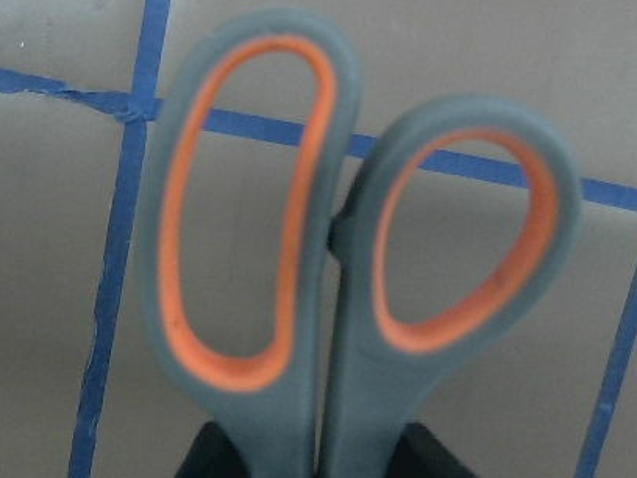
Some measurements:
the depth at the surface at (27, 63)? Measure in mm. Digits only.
283

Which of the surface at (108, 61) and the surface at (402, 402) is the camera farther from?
surface at (108, 61)

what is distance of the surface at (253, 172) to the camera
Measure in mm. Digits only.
309

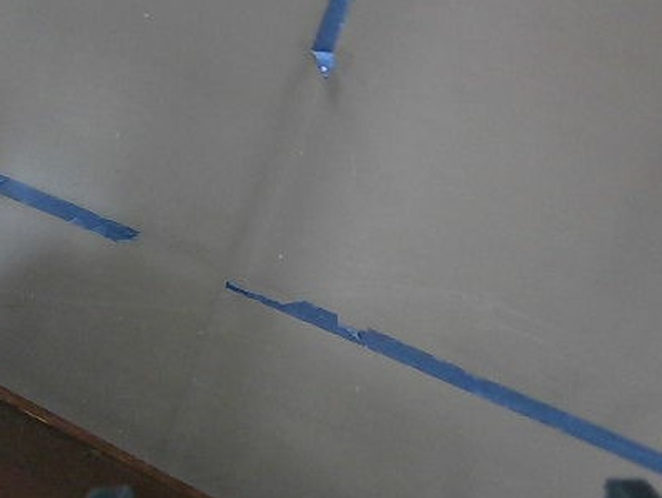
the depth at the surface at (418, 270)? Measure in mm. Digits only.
379

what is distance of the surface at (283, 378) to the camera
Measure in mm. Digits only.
402

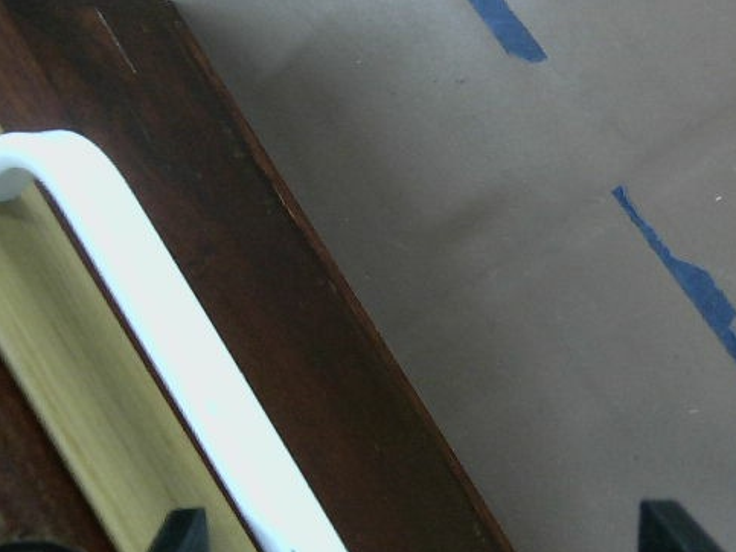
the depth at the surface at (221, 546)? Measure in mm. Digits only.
161

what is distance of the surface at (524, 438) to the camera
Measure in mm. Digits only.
287

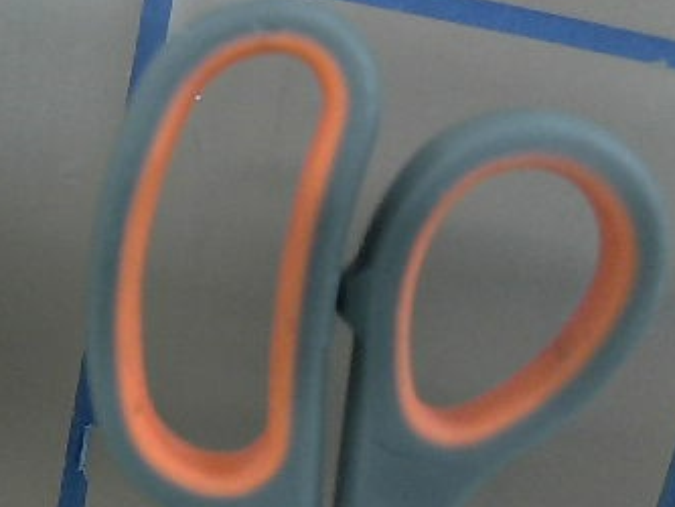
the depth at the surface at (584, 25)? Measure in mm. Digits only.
351

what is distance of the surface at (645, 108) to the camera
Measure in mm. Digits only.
362

